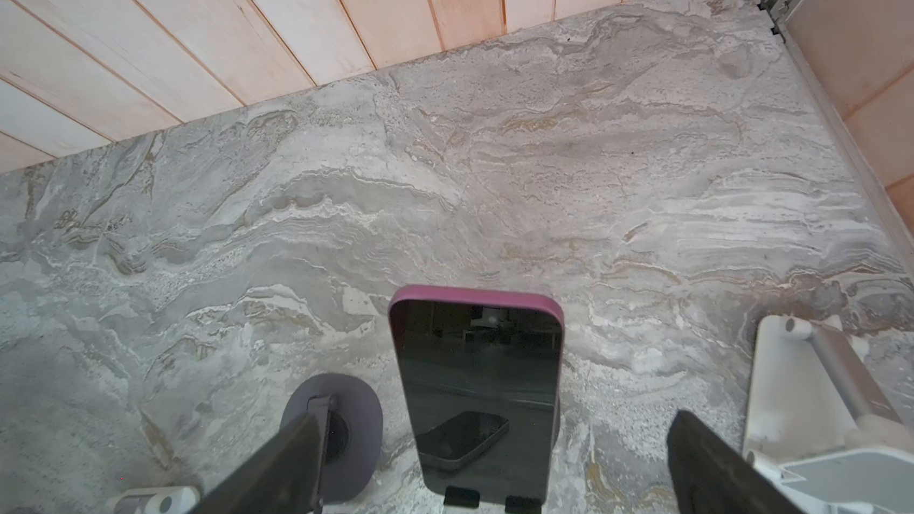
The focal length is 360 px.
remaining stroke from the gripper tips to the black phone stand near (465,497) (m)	0.060
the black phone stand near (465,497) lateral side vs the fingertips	left
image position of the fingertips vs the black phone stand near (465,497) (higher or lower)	higher
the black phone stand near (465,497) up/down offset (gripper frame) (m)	down: 0.139
